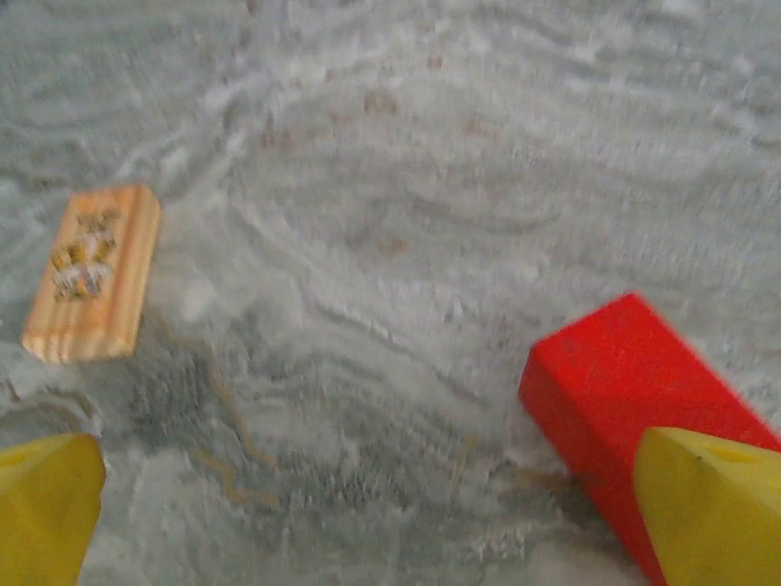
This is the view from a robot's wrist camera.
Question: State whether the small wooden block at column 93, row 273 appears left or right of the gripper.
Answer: left

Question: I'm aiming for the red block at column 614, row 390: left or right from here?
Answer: right

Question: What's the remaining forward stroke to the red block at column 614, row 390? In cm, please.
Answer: 1.8

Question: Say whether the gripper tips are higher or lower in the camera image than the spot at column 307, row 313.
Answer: lower

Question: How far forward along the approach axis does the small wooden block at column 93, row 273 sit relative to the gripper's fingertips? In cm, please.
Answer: 8.1

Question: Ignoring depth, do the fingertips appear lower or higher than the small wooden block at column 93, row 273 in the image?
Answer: lower

